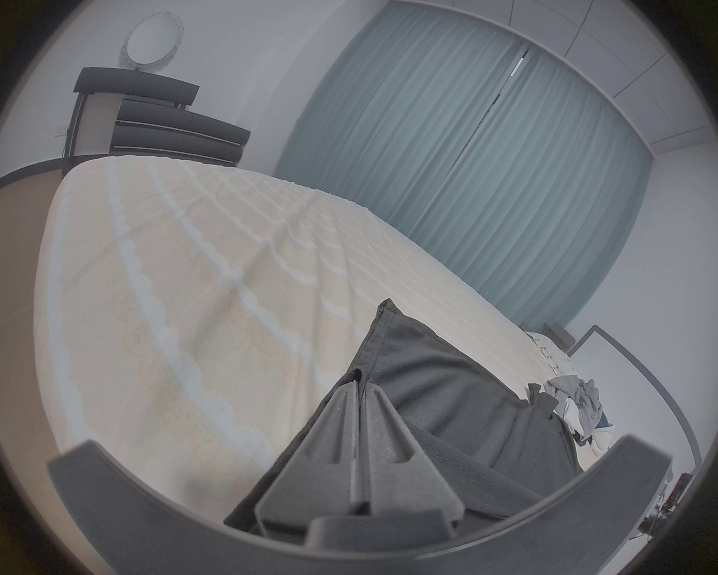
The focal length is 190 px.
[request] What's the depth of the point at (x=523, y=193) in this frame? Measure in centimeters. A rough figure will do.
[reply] 111 cm
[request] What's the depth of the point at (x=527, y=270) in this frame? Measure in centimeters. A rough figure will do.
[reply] 127 cm
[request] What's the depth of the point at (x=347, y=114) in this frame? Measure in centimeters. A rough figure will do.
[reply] 143 cm
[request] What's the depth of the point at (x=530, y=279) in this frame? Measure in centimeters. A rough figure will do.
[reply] 128 cm
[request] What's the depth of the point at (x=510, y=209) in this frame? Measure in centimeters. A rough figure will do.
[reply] 119 cm
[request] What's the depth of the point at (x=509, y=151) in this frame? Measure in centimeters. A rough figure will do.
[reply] 105 cm
